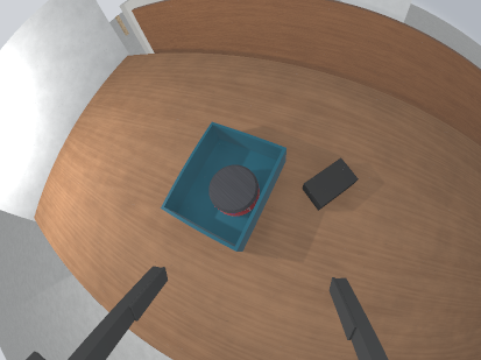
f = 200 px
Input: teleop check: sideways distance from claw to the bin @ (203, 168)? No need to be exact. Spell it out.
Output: Left: five inches.
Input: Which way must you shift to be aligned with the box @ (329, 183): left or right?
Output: Right.
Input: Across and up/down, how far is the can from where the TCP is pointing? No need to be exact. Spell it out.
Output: Left: two inches and up: zero inches.
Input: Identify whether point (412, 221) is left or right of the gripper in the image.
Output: Right.
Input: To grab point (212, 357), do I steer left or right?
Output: Left.
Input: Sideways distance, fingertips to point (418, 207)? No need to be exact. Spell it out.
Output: Right: thirteen inches.
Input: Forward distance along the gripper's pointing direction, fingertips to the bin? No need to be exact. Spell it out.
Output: Twelve inches.
